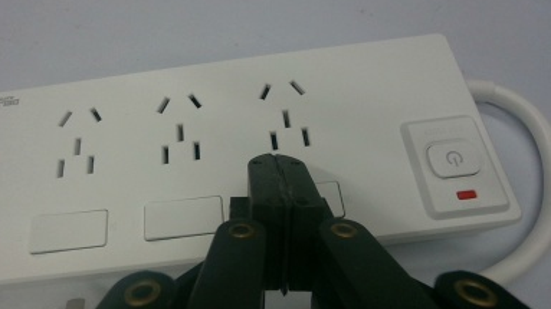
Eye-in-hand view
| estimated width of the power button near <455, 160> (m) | 0.018 |
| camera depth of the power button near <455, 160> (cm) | 11.5 |
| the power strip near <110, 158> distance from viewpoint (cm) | 12.8 |
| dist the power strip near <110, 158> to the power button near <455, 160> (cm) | 13.4 |
